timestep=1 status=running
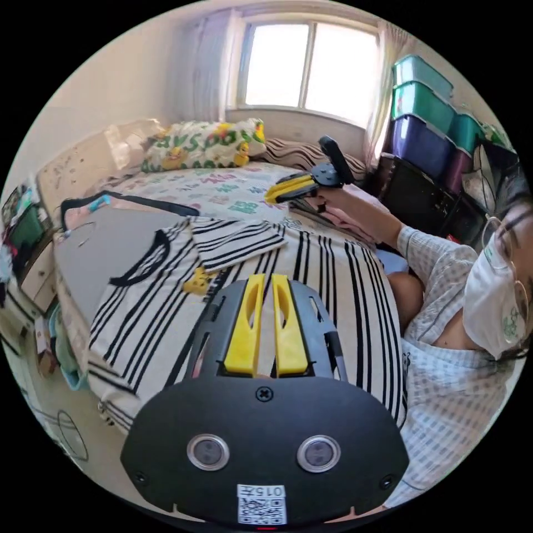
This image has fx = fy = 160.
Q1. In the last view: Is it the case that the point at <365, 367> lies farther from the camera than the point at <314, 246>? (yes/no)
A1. no

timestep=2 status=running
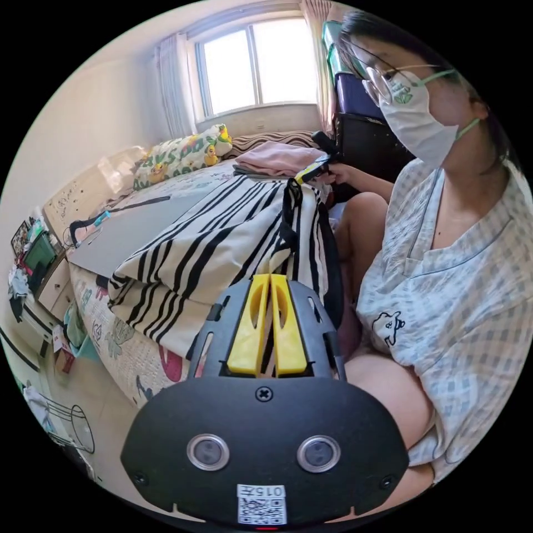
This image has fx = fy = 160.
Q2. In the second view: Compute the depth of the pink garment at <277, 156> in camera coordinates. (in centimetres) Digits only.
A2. 75.2

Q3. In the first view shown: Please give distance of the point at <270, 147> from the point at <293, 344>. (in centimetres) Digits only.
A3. 197.4

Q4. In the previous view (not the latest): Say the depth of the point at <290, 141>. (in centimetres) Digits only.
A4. 145.4

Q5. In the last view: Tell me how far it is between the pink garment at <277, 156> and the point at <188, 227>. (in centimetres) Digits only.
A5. 71.1

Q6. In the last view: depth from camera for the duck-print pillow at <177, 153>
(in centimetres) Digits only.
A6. 134.7

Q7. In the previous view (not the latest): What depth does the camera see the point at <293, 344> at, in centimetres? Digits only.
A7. 7.0

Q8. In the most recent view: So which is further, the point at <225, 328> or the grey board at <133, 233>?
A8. grey board at <133, 233>

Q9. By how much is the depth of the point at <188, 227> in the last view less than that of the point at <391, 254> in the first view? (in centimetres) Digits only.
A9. 65.4

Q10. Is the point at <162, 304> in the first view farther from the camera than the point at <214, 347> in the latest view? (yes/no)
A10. yes

